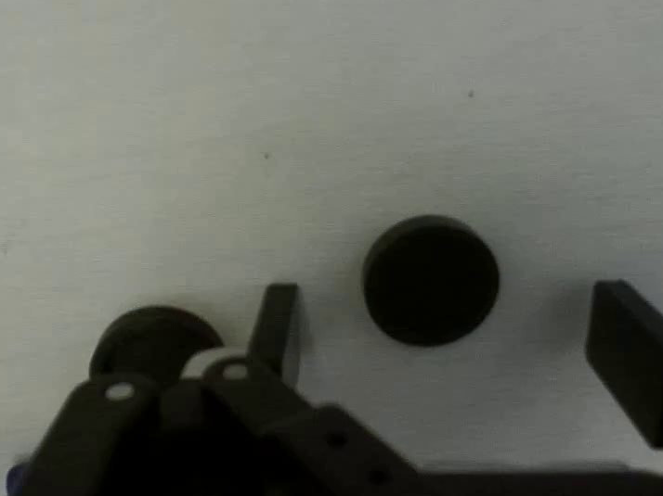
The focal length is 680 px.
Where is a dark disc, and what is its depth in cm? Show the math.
Pixel: (431, 281)
Opposite edges: (380, 330), (476, 234)
Apparent size = √((476 - 380)² + (330 - 234)²) = 136 px
True size ≈ 3.1 cm
Distance from the camera = focal length × true size / apparent size = 680 × 3.1 / 136 = 15.5 cm
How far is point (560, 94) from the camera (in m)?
0.145
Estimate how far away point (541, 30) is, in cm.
14.0
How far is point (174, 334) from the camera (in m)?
0.154
